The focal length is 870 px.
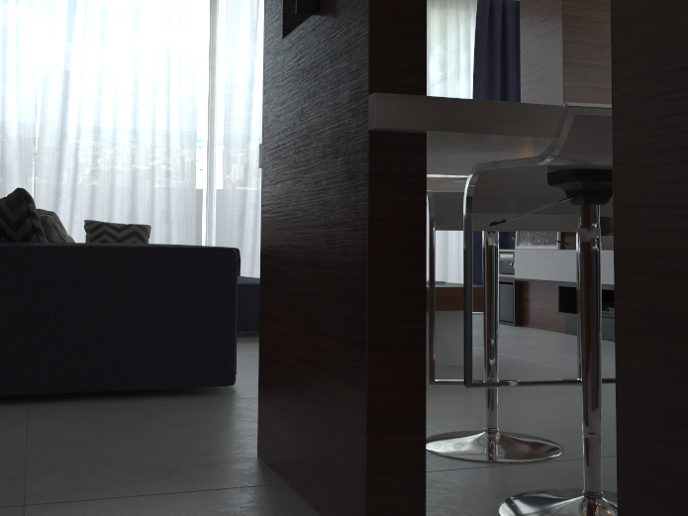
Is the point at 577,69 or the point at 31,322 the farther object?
the point at 577,69

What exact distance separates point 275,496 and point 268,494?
0.07 feet

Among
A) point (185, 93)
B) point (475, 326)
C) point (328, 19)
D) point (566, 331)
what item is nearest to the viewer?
point (328, 19)

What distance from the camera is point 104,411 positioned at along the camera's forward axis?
270cm

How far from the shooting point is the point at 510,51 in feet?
23.2

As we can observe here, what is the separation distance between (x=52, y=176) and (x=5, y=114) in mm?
519

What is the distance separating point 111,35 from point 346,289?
16.8 ft

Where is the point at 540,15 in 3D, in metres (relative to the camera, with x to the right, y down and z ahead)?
(1.27, -1.57, 5.55)

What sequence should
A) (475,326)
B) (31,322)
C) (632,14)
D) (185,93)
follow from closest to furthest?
1. (632,14)
2. (31,322)
3. (475,326)
4. (185,93)

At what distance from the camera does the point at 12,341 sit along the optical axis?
9.11 ft

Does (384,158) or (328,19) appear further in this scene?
(328,19)

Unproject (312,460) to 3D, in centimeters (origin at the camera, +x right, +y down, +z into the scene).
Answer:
(-6, 39, 174)

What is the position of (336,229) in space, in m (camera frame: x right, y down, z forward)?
(-0.01, -0.05, 1.62)

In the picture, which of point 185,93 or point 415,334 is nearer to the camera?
point 415,334

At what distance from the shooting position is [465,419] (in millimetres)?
2635

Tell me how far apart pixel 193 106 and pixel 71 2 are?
1099 millimetres

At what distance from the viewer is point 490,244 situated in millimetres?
2255

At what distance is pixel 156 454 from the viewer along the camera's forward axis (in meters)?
2.16

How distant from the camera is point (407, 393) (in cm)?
149

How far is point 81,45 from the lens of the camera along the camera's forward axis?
6024mm

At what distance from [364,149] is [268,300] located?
2.25 ft

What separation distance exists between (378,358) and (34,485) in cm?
87

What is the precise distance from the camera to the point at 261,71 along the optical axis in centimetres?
641
